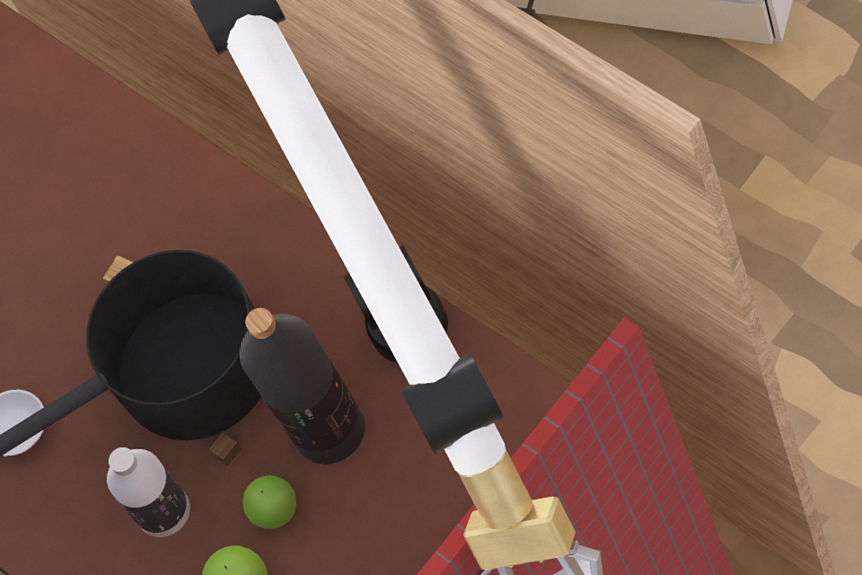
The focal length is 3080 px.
Pixel (363, 240) or the pot seen at (163, 349), which one's closer?
Of the pot seen at (163, 349) and pixel (363, 240), the shallower in depth is pixel (363, 240).
From where this photo was taken, how far away is the block seen at (224, 448)?
In this image, the depth of the block seen at (224, 448) is roughly 3.63 meters.
Pixel (371, 212) — depth?
In camera coordinates, pixel (371, 212) has a depth of 3.08 meters.
depth of the bottle seen at (147, 491)
The z-distance from the camera to the bottle seen at (147, 491) is 3.52 meters.
Next: pixel (464, 476) or pixel (168, 498), which is closer to the camera?
For pixel (464, 476) versus pixel (168, 498), closer to the camera is pixel (464, 476).
